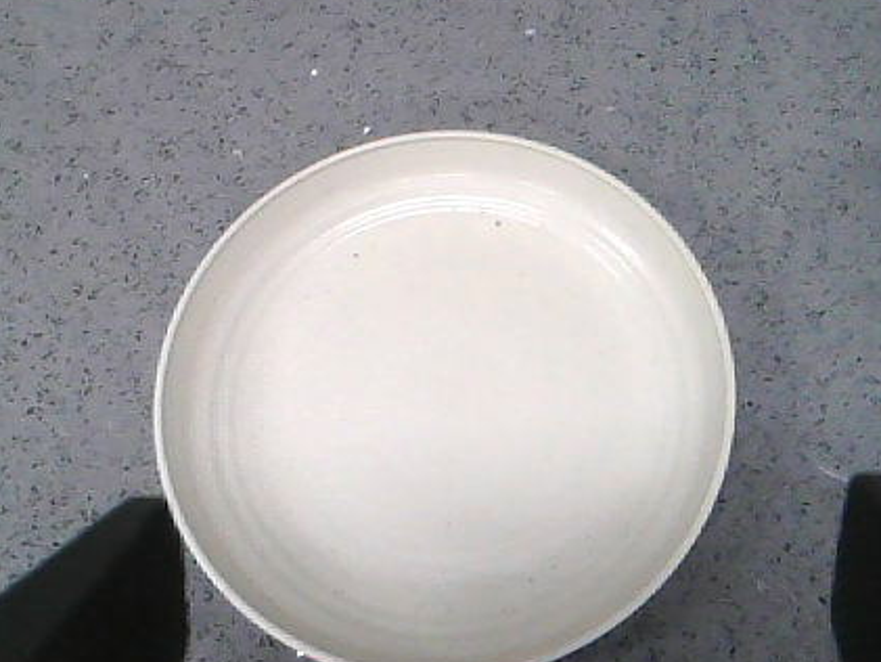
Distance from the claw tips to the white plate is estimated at 0.249m.
